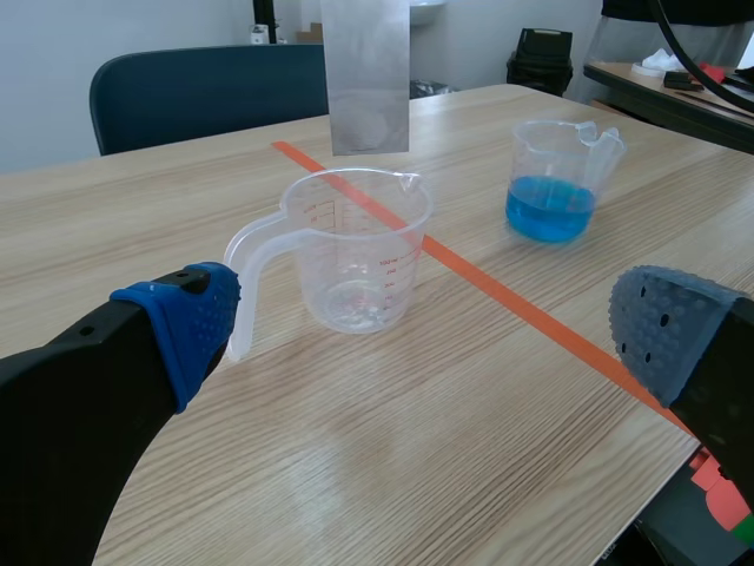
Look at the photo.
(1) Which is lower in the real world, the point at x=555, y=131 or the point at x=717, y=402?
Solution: point at x=555, y=131
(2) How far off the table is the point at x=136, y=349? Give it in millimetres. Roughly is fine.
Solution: 162
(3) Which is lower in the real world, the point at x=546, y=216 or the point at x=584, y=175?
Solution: point at x=546, y=216
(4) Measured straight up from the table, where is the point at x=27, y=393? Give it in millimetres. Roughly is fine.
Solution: 172
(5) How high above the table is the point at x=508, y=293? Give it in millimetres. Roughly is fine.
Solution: 0
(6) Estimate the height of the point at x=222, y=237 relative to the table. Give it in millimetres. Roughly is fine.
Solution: 0
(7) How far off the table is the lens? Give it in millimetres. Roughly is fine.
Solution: 219
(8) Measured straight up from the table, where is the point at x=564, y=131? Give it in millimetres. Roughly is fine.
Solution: 81
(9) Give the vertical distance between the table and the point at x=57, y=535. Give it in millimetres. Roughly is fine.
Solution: 154
